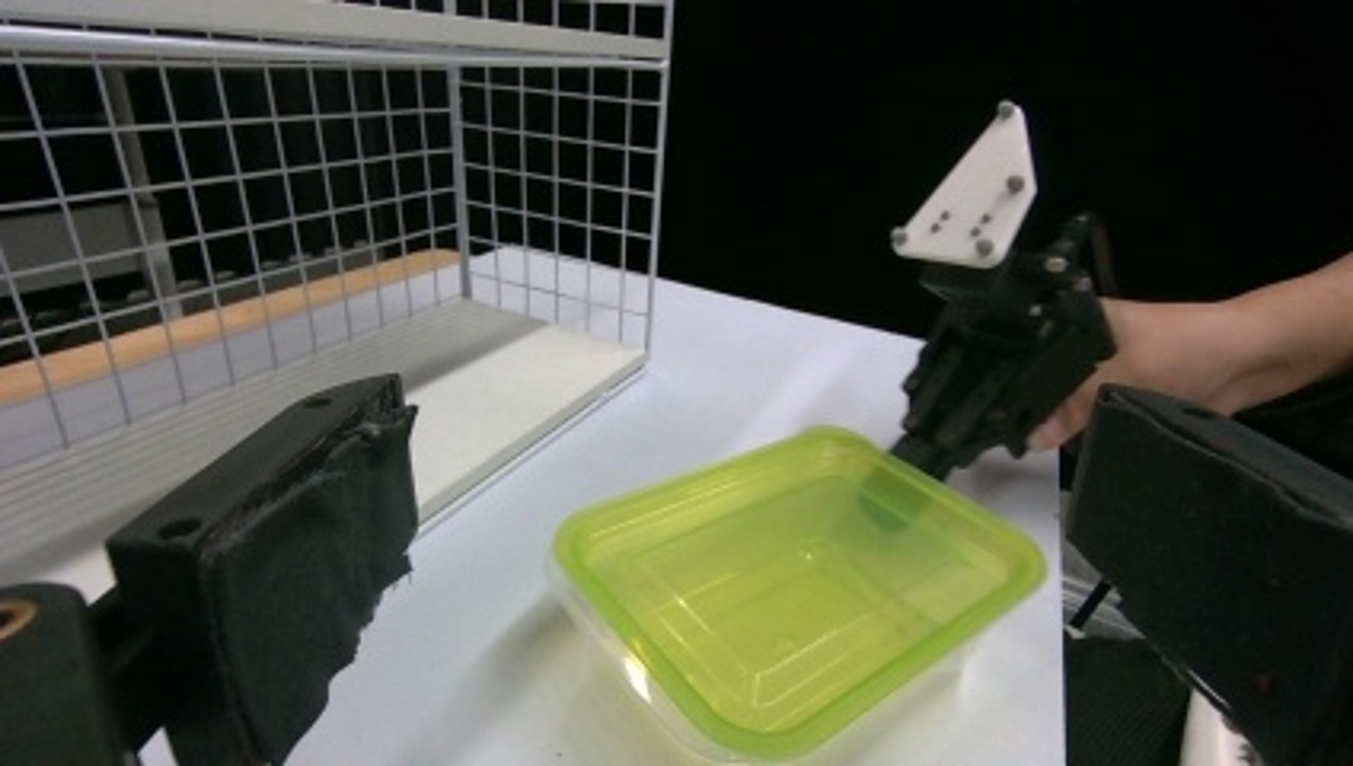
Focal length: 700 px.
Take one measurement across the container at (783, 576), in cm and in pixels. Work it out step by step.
Physical size ≈ 10.4 cm
Opposite edges: (732, 460), (886, 717)
Size in the image = √((886 - 732)² + (717 - 460)²) = 300 px
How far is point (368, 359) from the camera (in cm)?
41.2
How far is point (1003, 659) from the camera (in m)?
0.260
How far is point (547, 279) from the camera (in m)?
0.594
